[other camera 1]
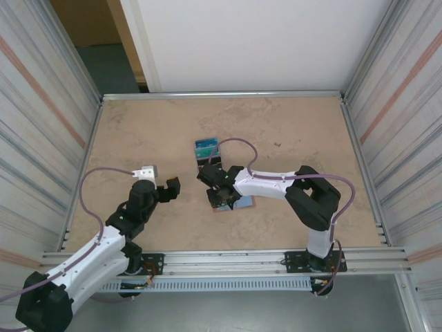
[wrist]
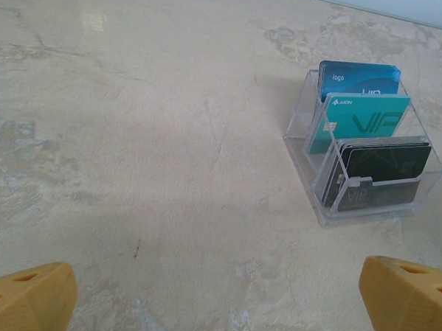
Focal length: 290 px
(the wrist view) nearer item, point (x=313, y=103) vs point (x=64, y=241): point (x=64, y=241)
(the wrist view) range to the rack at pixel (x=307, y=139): 25.2 cm
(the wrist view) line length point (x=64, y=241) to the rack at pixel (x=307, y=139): 20.3 cm
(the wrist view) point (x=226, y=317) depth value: 18.2 cm
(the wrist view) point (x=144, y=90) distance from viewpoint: 27.5 cm
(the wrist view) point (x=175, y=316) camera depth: 17.5 cm
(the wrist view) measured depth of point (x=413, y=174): 25.3 cm
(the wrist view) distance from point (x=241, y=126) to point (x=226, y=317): 16.7 cm
